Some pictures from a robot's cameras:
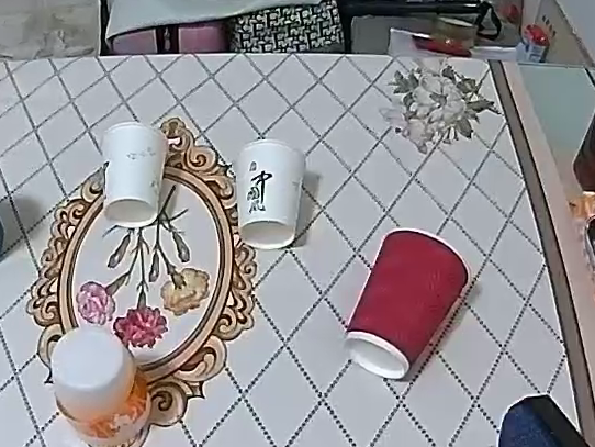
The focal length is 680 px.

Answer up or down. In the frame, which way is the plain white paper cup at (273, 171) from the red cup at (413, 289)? up
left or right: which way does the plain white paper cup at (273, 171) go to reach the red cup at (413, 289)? right
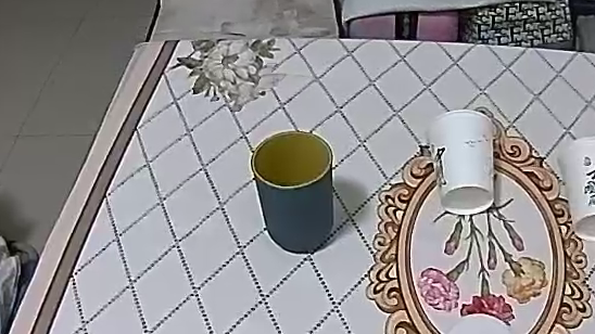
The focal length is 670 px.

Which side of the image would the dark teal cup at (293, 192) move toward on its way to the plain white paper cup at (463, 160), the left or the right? right
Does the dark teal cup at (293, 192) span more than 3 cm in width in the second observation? yes
